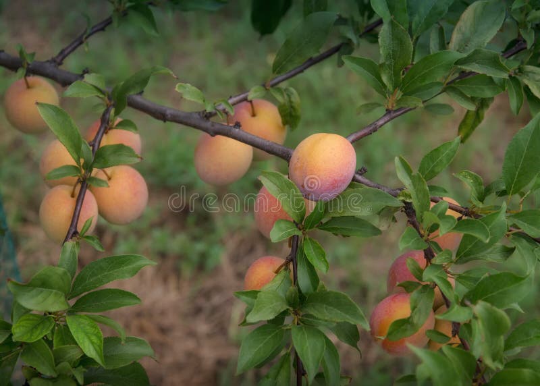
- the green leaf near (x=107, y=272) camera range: 520 mm
